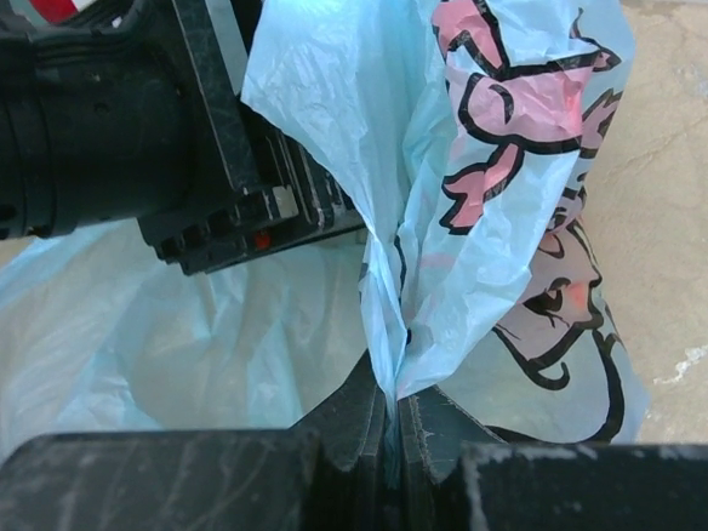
The distance between the lens and pixel <706, 29> is 244 mm.
As for pixel <624, 188> and pixel <426, 251>, the farther away is pixel <624, 188>.
From the viewpoint of this photo, pixel <103, 297> is 264 mm away.
A string stretched from pixel <624, 188> to pixel <141, 173> would measure 208 mm.
Measured from the camera, the closer of pixel <141, 173> and pixel <186, 401> is pixel <141, 173>.
From where the picture was taken, pixel <652, 108> is about 244 mm away.
Pixel <706, 29> lies at a distance from pixel <103, 297> of about 323 mm.
